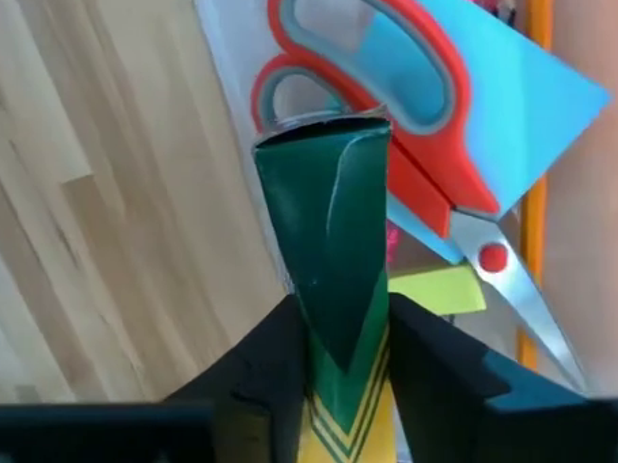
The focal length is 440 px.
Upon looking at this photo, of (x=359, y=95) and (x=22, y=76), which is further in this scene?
(x=22, y=76)

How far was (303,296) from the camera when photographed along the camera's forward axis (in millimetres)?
83

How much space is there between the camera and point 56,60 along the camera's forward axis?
0.781 feet

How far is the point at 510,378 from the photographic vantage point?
65mm

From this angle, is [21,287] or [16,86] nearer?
[16,86]

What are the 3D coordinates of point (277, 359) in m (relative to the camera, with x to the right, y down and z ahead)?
(-0.005, 0.021, 0.070)

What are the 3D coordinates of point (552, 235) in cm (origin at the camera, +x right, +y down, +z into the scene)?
(9.6, 0.2, 17.2)

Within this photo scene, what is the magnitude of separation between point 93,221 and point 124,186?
0.134 feet

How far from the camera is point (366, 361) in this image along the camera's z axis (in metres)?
0.086

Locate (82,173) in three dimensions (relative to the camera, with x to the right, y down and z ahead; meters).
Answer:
(-0.135, -0.035, 0.261)

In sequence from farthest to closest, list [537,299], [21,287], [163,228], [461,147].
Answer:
1. [21,287]
2. [163,228]
3. [537,299]
4. [461,147]

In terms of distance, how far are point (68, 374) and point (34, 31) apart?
254 mm

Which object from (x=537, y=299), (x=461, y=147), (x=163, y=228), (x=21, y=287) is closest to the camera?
(x=461, y=147)

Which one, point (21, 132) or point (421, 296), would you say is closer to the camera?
point (421, 296)

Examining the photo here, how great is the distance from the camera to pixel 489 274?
0.167 meters

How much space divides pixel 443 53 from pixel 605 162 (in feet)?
0.248

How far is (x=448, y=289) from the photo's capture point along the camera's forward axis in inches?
6.82

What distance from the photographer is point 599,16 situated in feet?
0.468

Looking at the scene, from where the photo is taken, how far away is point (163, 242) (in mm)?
256

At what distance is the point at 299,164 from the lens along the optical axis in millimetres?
77

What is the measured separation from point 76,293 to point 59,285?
0.017 metres

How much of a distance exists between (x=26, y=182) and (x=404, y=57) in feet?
0.846

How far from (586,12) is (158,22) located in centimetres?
17.5
